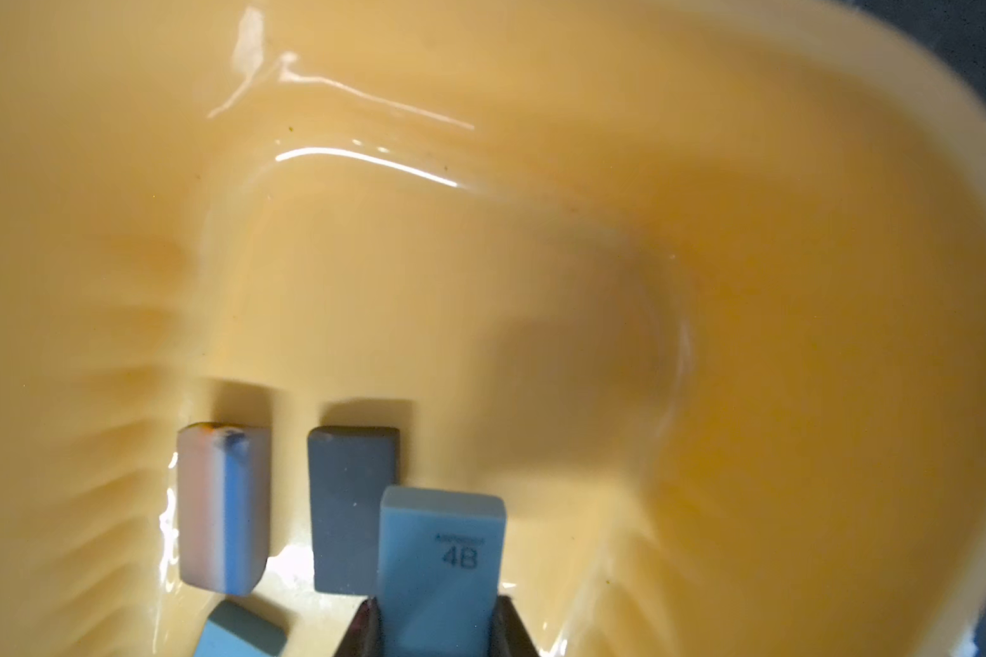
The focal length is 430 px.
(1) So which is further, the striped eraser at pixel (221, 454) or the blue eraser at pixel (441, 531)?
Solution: striped eraser
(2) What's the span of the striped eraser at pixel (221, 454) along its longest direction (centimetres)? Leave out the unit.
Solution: 4.5
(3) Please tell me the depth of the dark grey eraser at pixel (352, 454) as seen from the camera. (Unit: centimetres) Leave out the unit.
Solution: 11.5
